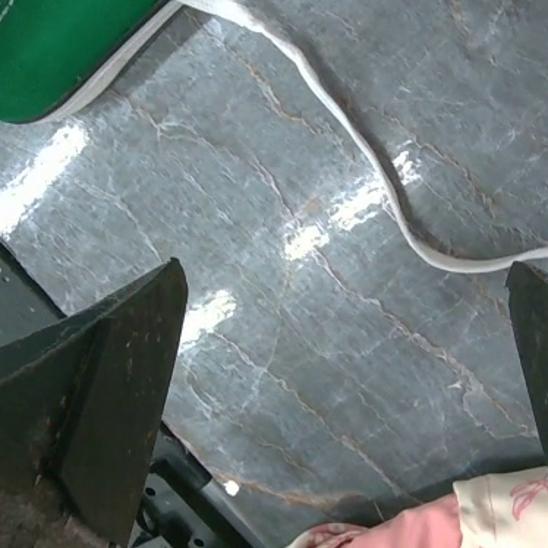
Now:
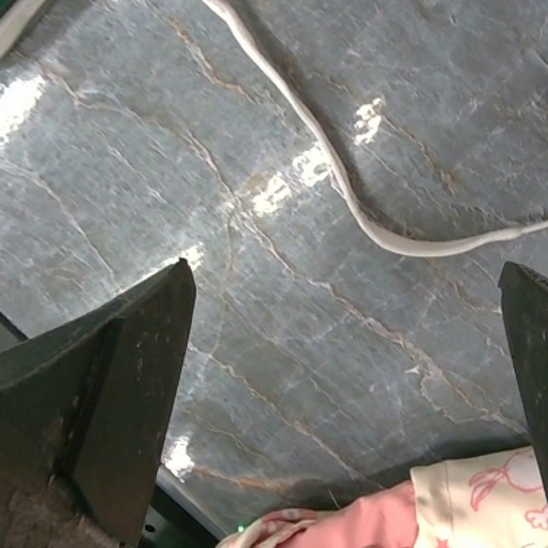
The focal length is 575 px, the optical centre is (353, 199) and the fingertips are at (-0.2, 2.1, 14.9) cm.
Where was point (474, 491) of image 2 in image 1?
[515, 501]
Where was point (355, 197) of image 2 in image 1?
[404, 218]
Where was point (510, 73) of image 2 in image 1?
[544, 106]
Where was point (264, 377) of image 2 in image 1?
[314, 391]
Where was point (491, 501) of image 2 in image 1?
[532, 511]
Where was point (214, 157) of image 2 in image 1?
[278, 182]
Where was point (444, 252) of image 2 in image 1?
[485, 269]
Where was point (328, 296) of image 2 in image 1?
[377, 312]
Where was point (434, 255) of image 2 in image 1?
[475, 272]
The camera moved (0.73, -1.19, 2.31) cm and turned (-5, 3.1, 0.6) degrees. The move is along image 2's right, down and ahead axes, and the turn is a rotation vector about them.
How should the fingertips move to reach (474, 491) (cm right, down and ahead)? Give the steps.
Match in image 1: (515, 501)
Lens distortion: small
Corrected for the turn = (515, 501) rotated by (5, -3.1, -0.6) degrees = (479, 435)
Shift in y = 435 - 491 = -56 px
Pixels from centre = 435 - 199 = 236 px
Depth = (focal length * move down - pixels from centre * move ahead) / shift = (575 * (-1.19) - 236 * 2.31) / (-56) = (-684.25 - 545.16) / (-56) = -1229.41 / (-56) = 22.0 cm
Right of the camera = (x - centre x) * depth / focal length = (474 - 353) * 22.0 / 575 = 4.6 cm
Down from the camera = (y - centre y) * depth / focal length = (491 - 199) * 22.0 / 575 = 11.2 cm
Offset = (right, down, depth) - fingertips = (4.6, 11.2, 22.0) - (-0.2, 2.1, 14.9) = (4.8, 9.1, 7.1) cm
Between the fingers? no
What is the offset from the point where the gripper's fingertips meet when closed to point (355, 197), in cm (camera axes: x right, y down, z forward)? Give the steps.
Match in image 1: (404, 218)
Lens distortion: small
Corrected for the turn = (404, 218) rotated by (5, -3.1, -0.6) degrees = (373, 167)
Shift in y = 167 - 197 = -30 px
Pixels from centre = 167 - 199 = -32 px
Depth = (focal length * move down - pixels from centre * move ahead) / shift = (575 * (-1.19) - (-32) * 2.31) / (-30) = (-684.25 - (-73.92)) / (-30) = -610.33 / (-30) = 20.3 cm
Right of the camera = (x - centre x) * depth / focal length = (355 - 353) * 20.3 / 575 = 0.1 cm
Down from the camera = (y - centre y) * depth / focal length = (197 - 199) * 20.3 / 575 = -0.1 cm
Offset = (right, down, depth) - fingertips = (0.1, -0.1, 20.3) - (-0.2, 2.1, 14.9) = (0.3, -2.2, 5.4) cm
Between the fingers? no
